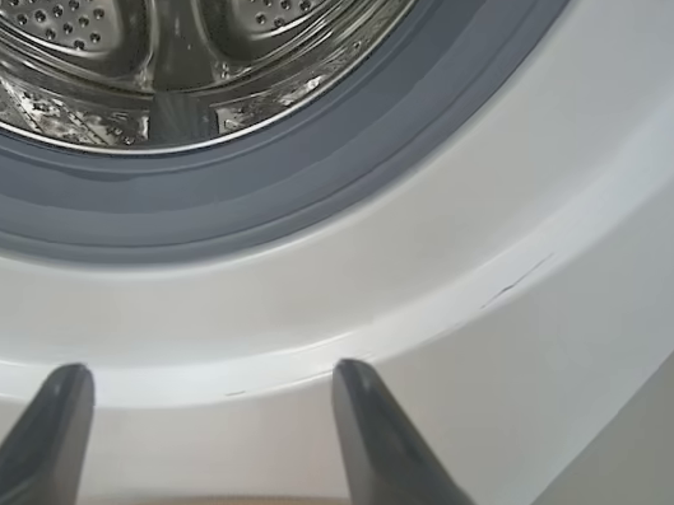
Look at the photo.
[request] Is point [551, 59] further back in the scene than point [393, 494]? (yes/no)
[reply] yes
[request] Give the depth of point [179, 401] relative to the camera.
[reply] 305 mm
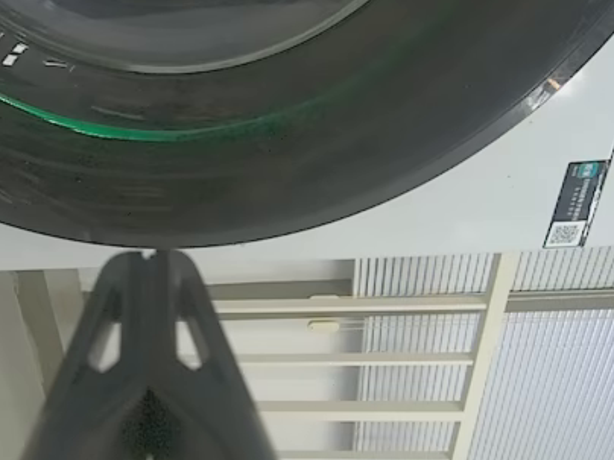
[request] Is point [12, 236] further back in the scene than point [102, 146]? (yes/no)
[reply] yes
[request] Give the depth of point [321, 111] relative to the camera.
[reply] 375 mm
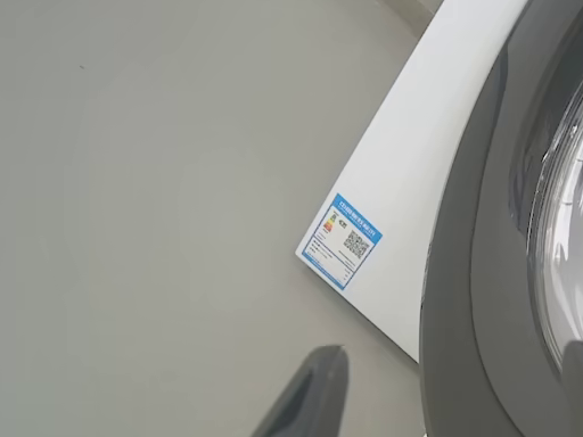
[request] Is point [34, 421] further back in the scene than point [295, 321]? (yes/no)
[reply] no
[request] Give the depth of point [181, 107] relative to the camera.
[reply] 838 mm
